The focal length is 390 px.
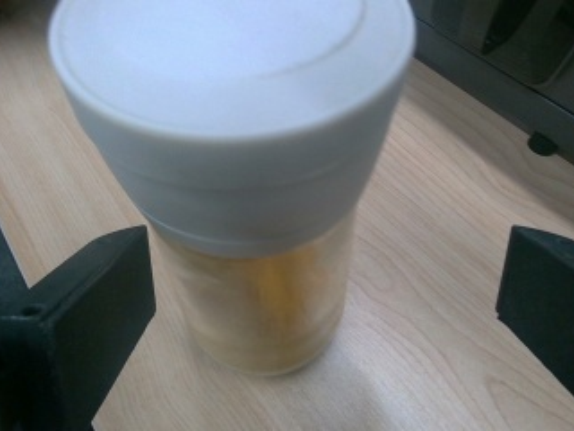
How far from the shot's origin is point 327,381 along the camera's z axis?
14.6cm

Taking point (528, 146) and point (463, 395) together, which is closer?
point (463, 395)

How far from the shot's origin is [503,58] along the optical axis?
19.5 cm

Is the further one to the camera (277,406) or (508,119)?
(508,119)

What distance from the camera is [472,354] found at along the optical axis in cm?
15.1

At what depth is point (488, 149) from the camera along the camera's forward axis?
0.21 metres

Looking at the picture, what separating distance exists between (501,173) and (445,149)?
0.03m

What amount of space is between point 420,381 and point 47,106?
0.796 ft

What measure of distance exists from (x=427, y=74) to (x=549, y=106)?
0.07m

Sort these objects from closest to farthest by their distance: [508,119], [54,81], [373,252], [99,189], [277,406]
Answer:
[277,406] < [373,252] < [99,189] < [508,119] < [54,81]

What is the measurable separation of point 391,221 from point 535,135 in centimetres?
9.8

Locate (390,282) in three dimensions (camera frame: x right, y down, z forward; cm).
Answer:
(4.4, 2.9, 16.7)

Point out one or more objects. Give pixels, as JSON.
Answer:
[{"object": "white-capped jar", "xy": [255, 180]}]

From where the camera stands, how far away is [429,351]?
0.15 m

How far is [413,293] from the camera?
0.16m

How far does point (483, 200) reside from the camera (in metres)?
0.19

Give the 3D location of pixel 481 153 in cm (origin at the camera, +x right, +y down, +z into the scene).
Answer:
(10.4, -3.3, 20.6)

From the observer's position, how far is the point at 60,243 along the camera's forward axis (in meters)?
0.18
